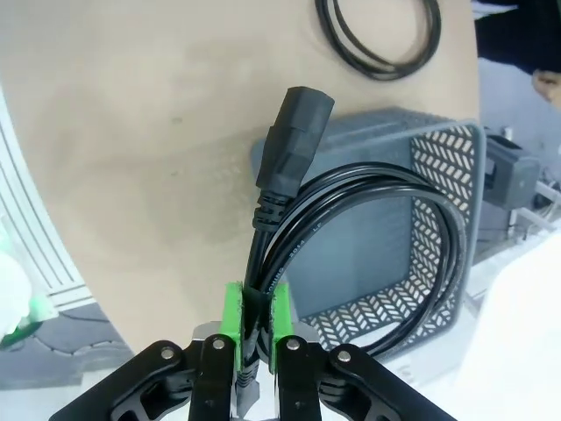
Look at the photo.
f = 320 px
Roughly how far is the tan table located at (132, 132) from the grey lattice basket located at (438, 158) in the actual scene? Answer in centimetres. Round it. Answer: Somewhere around 34 centimetres.
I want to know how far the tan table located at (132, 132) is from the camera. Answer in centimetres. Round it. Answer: It's 30 centimetres away.
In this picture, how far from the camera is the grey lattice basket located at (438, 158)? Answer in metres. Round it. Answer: Roughly 0.33 metres from the viewpoint.
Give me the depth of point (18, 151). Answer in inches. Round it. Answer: About 15 inches from the camera.
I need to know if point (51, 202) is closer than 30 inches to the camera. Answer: Yes.
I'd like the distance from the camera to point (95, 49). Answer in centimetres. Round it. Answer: It's about 25 centimetres away.
